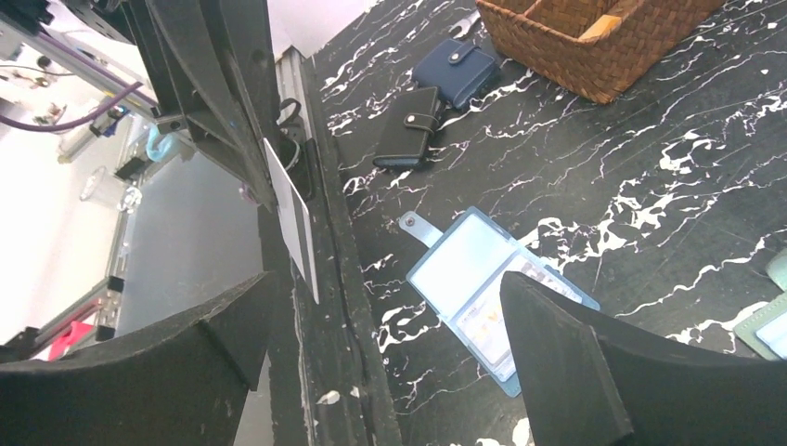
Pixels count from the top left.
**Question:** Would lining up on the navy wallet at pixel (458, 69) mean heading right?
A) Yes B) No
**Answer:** A) Yes

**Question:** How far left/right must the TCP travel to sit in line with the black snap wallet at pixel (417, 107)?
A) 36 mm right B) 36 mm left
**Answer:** A) 36 mm right

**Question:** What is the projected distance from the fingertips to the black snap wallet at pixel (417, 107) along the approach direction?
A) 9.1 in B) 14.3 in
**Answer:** B) 14.3 in

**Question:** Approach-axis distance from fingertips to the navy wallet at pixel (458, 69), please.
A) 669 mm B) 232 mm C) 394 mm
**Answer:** C) 394 mm

